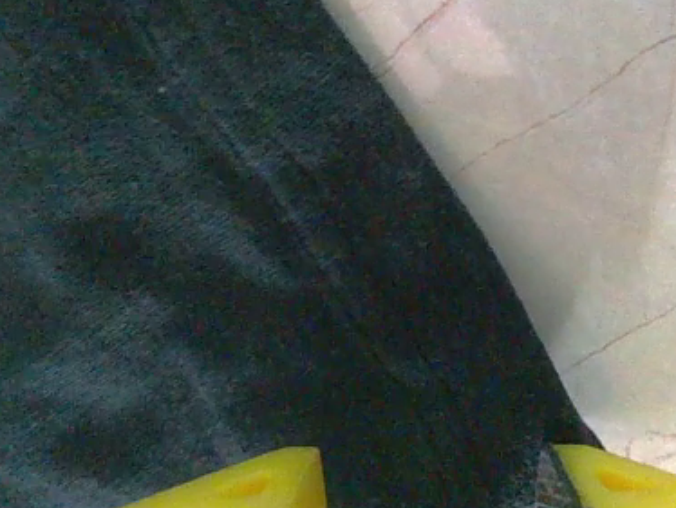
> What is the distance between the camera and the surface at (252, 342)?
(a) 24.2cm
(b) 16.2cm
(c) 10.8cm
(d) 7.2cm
c
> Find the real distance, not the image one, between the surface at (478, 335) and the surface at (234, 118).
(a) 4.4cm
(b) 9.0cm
a
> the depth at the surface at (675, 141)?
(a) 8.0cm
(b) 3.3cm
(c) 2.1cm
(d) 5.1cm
a
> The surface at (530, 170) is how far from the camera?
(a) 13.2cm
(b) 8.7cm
b
